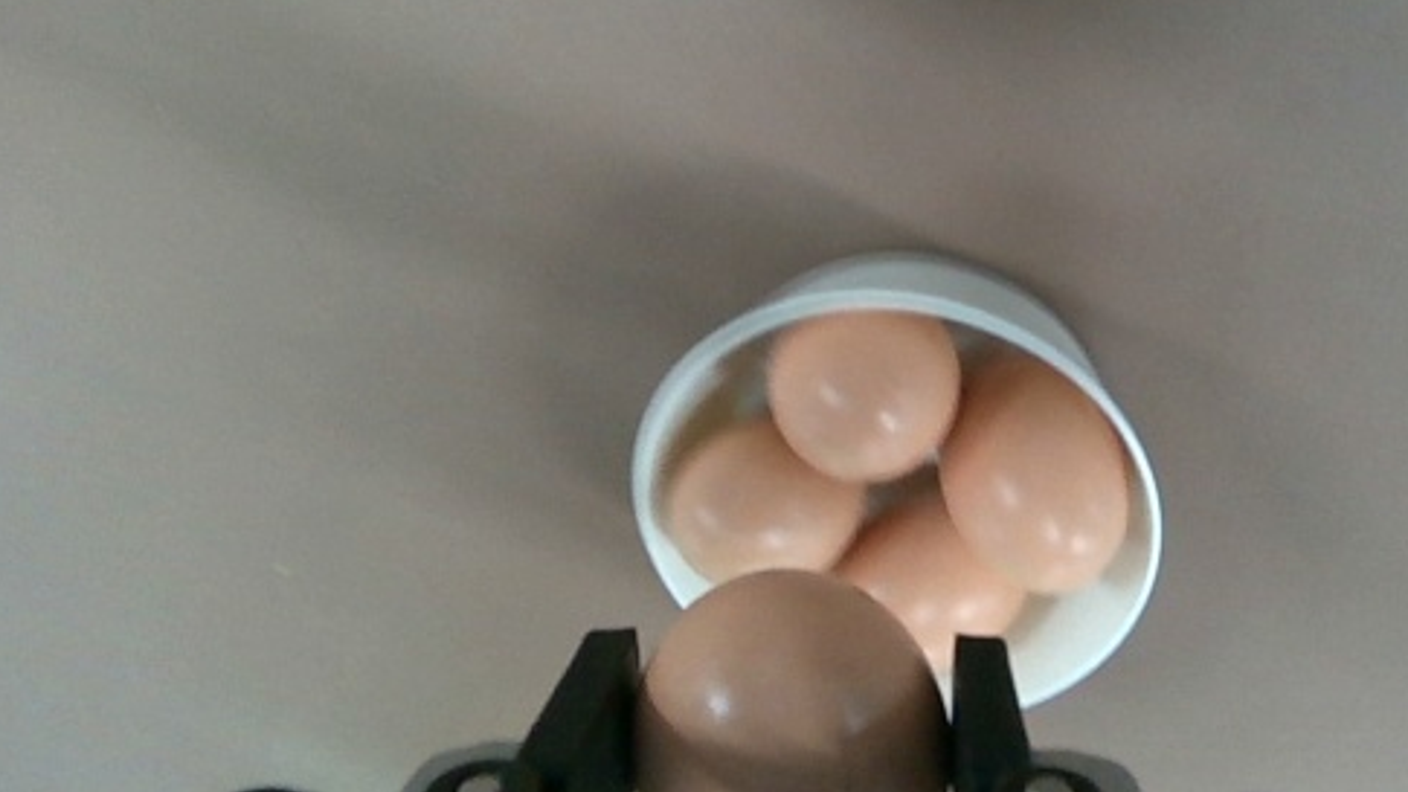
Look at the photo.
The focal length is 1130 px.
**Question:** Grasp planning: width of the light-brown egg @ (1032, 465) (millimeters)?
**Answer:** 42 millimetres

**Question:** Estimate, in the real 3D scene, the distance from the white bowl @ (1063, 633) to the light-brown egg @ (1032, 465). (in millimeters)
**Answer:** 54 millimetres

